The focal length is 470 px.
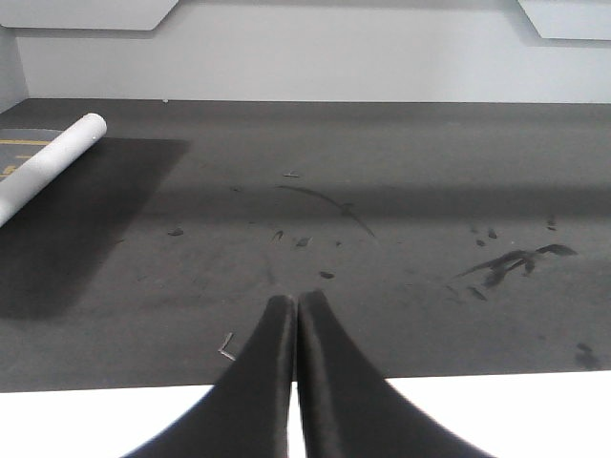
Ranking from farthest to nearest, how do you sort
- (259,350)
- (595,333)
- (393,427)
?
(595,333), (259,350), (393,427)

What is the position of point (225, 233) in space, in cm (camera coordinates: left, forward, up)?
(7.0, 47.6, -2.5)

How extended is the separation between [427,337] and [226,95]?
71.4 centimetres

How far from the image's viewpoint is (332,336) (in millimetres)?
93

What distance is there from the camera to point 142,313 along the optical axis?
0.36 metres

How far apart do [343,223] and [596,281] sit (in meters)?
0.23

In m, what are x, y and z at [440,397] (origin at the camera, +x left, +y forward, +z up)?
(-0.085, 0.277, -0.111)

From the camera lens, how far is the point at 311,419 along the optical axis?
0.08m

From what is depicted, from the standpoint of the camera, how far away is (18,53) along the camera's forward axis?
0.89m

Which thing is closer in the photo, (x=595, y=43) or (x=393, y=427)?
(x=393, y=427)

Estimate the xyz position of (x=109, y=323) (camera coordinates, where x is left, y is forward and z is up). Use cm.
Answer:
(13.9, 35.2, -8.6)

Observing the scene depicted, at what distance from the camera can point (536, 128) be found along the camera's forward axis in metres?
0.83

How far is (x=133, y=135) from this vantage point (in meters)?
0.74

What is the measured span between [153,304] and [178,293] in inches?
0.87

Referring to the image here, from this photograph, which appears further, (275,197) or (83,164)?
(83,164)

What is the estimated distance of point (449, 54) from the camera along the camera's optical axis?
93.2 cm

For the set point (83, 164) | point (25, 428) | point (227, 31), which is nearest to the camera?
point (25, 428)

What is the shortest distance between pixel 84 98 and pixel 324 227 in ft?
2.16

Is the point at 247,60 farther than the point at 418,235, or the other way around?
the point at 247,60

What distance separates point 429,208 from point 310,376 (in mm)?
478

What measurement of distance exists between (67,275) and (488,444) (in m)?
0.34

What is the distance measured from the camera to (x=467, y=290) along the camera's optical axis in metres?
0.40

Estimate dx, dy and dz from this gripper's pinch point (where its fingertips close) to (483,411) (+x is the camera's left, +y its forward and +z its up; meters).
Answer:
(-0.107, 0.150, -0.086)

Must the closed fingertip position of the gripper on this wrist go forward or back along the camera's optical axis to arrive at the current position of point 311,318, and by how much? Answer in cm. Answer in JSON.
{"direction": "back", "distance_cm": 2.0}

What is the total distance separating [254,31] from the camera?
2.920ft

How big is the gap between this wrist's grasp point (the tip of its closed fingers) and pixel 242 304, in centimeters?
26.4

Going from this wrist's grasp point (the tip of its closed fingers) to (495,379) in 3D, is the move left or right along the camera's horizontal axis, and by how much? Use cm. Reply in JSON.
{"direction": "right", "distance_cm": 12.2}
